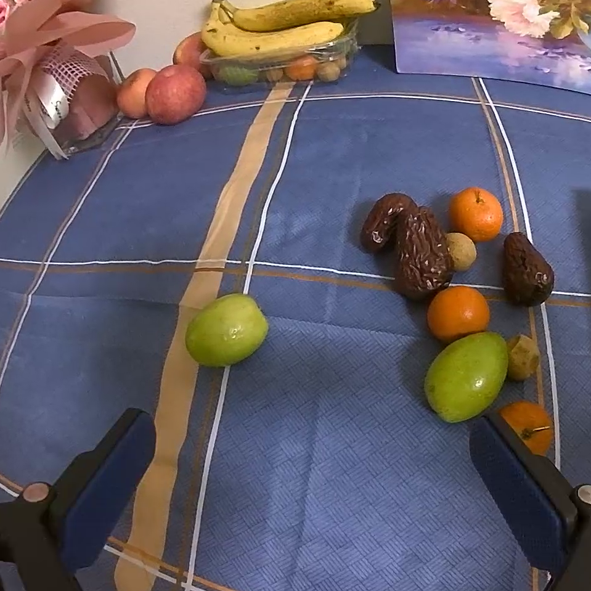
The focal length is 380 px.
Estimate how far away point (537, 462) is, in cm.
7.3
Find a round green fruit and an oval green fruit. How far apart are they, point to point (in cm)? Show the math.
Round green fruit: at (227, 330), depth ≈ 20.9 cm
Oval green fruit: at (466, 376), depth ≈ 17.0 cm
Gap in the image plane ≈ 12.4 cm
Depth gap = 20.9 - 17.0 = 3.9 cm
Straight-line distance = sqrt(gap in the image plane^2 + depth gap^2) = sqrt(12.4^2 + 3.9^2) = 13.0 cm
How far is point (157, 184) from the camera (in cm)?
34.0
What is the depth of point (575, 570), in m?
0.041
